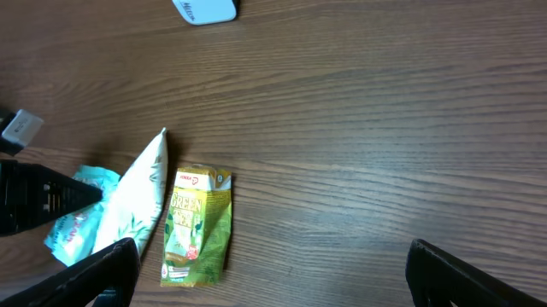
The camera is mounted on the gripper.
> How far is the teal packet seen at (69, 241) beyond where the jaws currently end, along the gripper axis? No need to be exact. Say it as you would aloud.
Eight inches.
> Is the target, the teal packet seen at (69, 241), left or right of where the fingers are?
Left.
